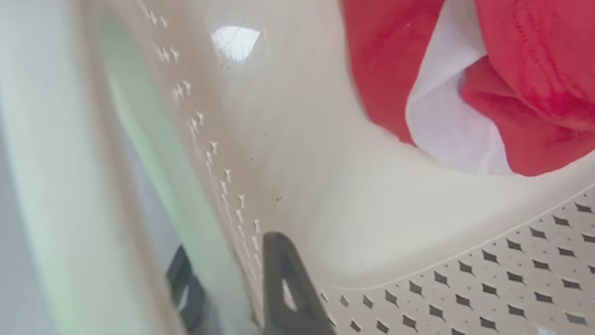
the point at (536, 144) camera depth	253mm
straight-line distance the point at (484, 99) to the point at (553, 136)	40mm
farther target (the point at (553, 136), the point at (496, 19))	the point at (553, 136)
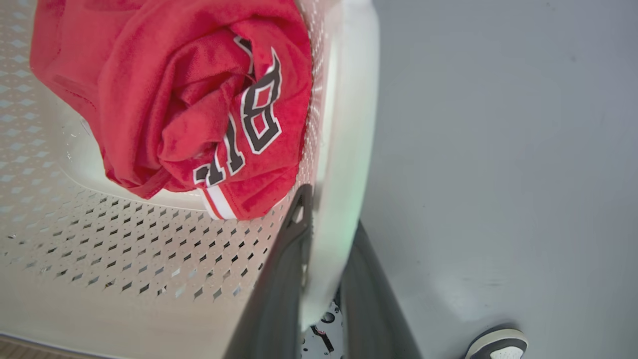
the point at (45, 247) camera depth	208mm
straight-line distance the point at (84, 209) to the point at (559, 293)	657mm
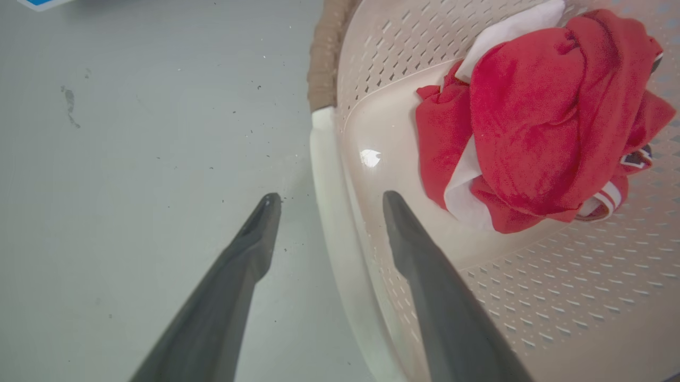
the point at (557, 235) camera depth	258mm
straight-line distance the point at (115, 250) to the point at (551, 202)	413mm
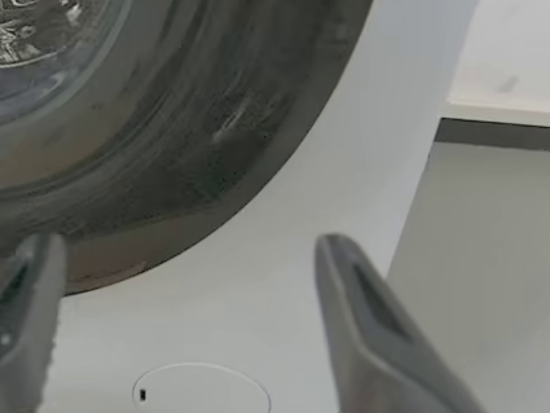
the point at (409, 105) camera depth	358mm
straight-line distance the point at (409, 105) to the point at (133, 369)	305mm
